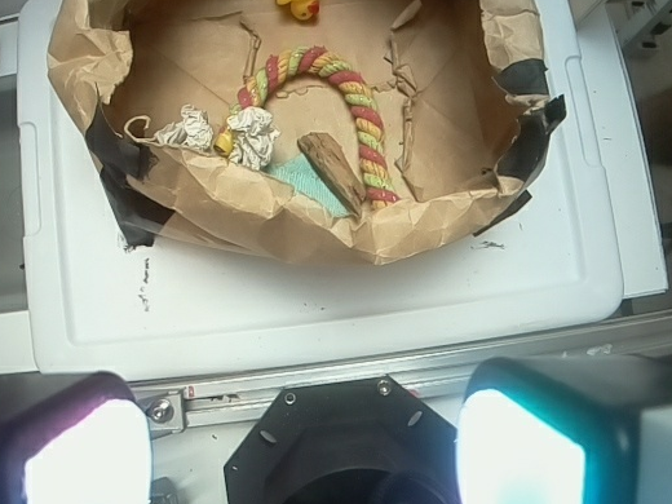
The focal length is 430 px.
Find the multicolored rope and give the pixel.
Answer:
(344,80)

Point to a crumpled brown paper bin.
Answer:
[416,224]

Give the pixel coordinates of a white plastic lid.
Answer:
[325, 299]

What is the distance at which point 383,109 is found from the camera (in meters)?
0.297

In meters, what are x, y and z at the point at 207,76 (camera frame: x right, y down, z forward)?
(-0.091, -0.125, 0.293)

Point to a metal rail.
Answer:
(441,363)

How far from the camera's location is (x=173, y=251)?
0.284 metres

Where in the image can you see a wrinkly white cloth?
[250, 135]

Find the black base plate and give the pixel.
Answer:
[330, 455]

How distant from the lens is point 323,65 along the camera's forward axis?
0.292 m

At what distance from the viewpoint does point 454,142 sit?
0.295m

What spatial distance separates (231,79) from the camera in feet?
0.963

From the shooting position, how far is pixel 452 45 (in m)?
0.297

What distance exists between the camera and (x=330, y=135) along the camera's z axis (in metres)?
0.290

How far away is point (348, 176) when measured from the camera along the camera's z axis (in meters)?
0.283
